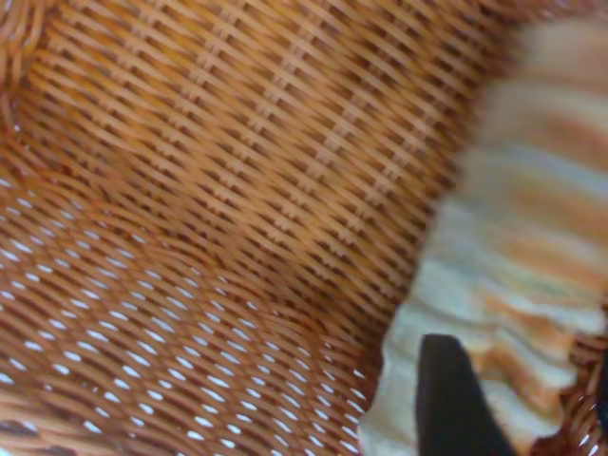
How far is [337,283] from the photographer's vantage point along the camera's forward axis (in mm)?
227

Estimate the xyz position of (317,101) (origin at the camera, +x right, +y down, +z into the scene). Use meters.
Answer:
(0.007, -0.048, 0.211)

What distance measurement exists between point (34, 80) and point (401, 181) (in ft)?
0.462

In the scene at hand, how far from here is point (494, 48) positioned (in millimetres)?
202

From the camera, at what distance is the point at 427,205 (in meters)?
0.218

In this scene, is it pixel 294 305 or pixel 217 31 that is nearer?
pixel 217 31

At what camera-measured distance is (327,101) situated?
0.211 m

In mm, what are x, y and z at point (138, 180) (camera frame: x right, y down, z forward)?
(-62, -20, 223)

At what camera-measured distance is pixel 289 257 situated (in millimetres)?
227

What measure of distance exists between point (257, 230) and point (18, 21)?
0.110 m

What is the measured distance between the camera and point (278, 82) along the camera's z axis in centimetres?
21.1

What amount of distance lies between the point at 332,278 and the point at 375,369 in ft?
0.137

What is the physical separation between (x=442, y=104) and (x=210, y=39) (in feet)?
0.284

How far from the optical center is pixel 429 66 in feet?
0.673

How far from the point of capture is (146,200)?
8.83 inches

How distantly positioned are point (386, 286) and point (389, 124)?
0.062m

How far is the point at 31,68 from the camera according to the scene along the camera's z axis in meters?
0.214

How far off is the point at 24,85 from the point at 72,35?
27 millimetres

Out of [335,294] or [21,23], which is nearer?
[21,23]

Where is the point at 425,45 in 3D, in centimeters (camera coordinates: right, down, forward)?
(4.4, -6.6, 20.4)
